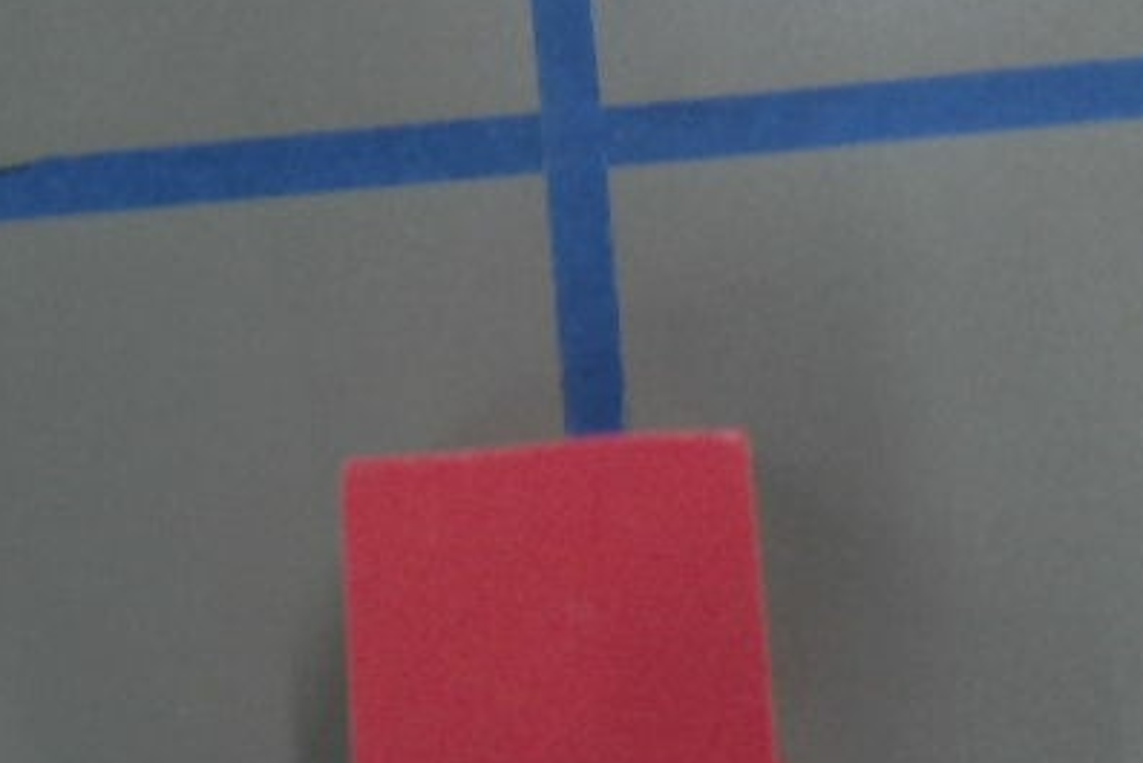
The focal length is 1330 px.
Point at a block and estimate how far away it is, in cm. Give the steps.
Pixel: (557, 600)
Edge pixels: (353, 678), (763, 642)
Apparent size = sqrt((763 - 353)^2 + (678 - 642)^2) = 412 px
Actual size: about 4.9 cm
Distance from the camera = focal length * actual size / apparent size = 1330 * 4.9 / 412 = 15.8 cm
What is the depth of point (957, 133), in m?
0.213
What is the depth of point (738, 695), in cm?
15.7
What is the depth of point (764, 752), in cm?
15.5
